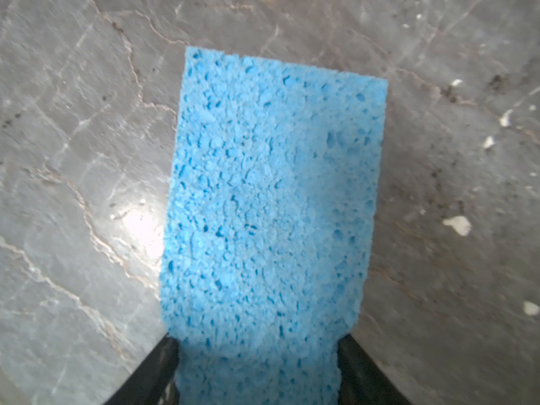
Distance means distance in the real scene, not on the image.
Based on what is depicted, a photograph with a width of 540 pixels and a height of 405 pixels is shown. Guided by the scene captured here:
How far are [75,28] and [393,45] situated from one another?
0.141 meters

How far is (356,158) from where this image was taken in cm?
8.6

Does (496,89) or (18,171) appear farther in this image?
(496,89)

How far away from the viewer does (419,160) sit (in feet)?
0.358

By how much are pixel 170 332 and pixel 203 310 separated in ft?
0.044

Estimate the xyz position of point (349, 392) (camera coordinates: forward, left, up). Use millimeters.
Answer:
(79, -27, -61)

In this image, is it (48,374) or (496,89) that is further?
(496,89)

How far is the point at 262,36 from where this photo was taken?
102mm

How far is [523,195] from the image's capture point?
114 millimetres

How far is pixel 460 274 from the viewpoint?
0.111 metres

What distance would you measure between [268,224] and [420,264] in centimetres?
7.8

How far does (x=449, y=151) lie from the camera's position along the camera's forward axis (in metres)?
0.110

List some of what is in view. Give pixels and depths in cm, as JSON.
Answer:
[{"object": "light blue sponge", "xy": [271, 182], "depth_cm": 8.2}]

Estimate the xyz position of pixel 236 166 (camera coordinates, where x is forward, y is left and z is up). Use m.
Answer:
(0.081, 0.012, 0.012)

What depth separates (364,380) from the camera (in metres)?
0.065

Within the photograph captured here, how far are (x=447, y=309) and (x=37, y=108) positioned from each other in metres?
0.202

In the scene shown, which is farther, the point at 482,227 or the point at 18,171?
the point at 482,227

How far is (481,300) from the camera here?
11.2cm
